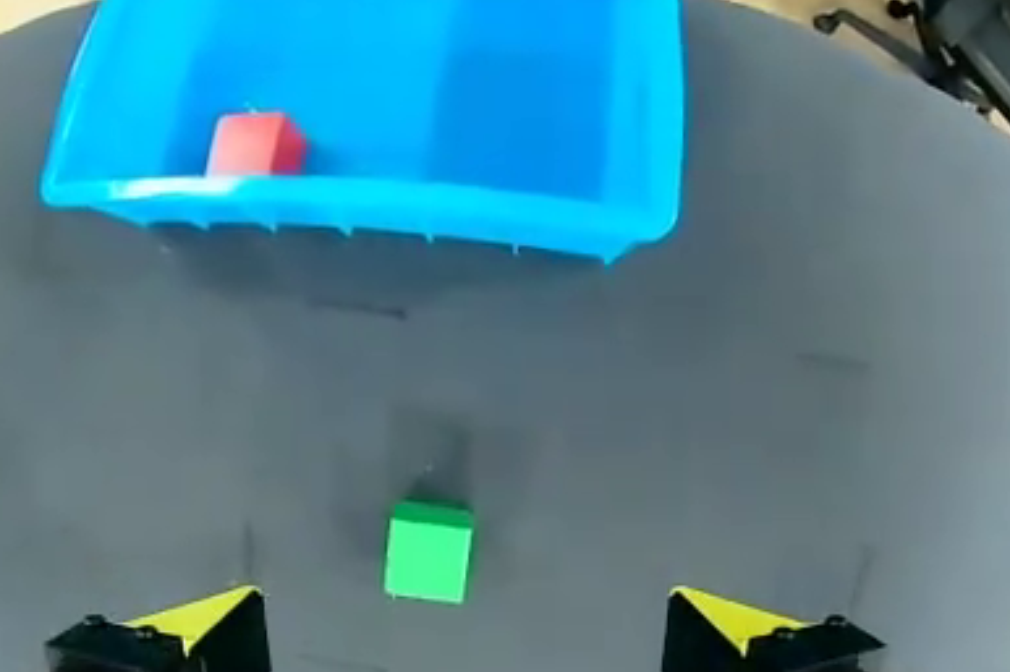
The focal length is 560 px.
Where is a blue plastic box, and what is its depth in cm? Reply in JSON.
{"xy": [453, 14], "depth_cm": 20.5}
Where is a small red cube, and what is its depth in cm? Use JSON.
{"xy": [255, 145], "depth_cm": 18.2}
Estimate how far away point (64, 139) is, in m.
0.146
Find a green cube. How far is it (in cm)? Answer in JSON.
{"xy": [430, 537], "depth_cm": 19.3}
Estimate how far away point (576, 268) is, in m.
0.214
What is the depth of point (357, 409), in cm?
21.8
